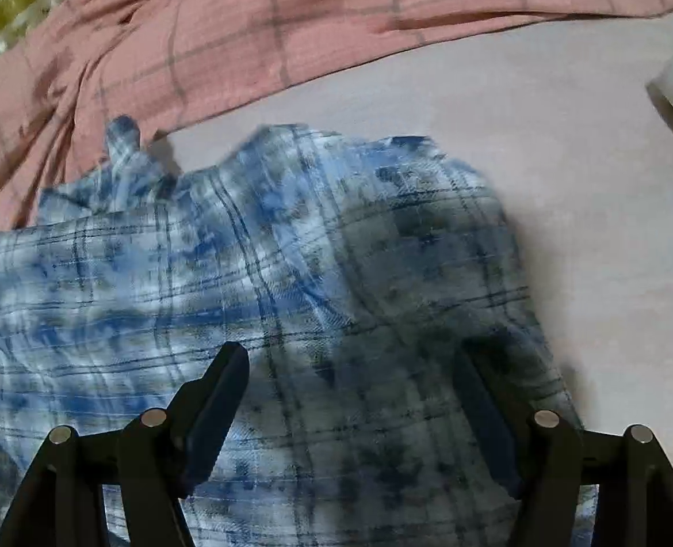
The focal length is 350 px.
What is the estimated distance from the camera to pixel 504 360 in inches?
4.52

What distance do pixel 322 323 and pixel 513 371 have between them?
8.0cm

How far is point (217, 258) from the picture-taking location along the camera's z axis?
189 mm

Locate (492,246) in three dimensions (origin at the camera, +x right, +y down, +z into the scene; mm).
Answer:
(60, -10, 128)

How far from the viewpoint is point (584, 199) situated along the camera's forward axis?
142 mm

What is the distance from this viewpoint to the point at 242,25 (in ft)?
0.776

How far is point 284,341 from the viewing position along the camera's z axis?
15.4cm

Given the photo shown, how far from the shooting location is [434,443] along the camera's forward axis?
11.6 cm

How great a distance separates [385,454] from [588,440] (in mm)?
75

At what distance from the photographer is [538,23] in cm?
21.9

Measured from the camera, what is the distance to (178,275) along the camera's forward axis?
7.74 inches

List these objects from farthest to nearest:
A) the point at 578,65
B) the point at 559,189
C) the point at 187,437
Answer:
the point at 578,65
the point at 559,189
the point at 187,437

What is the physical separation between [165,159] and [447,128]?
23.6 centimetres

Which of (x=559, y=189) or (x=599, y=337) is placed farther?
(x=559, y=189)

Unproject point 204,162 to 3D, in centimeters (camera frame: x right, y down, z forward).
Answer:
(-10.3, -8.4, 25.1)

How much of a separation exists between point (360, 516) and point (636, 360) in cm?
12.5

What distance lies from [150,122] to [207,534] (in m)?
0.346

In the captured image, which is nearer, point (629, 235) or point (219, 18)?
point (629, 235)

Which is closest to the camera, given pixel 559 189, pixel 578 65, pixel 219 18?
pixel 559 189

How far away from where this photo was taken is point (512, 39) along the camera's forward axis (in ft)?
0.711

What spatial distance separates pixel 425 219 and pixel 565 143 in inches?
4.42

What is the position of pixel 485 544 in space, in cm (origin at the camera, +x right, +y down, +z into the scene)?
(5.2, 9.9, 9.1)

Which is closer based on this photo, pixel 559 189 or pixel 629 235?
pixel 629 235
